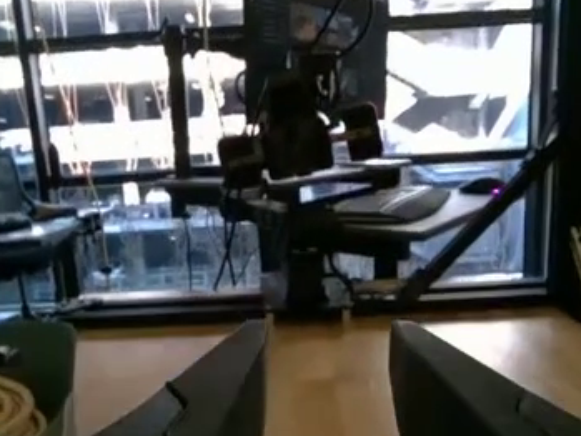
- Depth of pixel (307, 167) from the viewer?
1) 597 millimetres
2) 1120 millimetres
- 1)
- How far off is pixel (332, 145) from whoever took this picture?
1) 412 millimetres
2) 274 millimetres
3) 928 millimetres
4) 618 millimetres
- 4)
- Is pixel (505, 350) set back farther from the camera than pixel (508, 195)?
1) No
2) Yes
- 1)
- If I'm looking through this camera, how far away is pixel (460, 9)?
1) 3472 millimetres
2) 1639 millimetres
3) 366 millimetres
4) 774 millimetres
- 1)
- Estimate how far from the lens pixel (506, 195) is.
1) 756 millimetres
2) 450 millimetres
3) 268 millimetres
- 1)
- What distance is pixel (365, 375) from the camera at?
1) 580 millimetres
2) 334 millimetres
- 1)
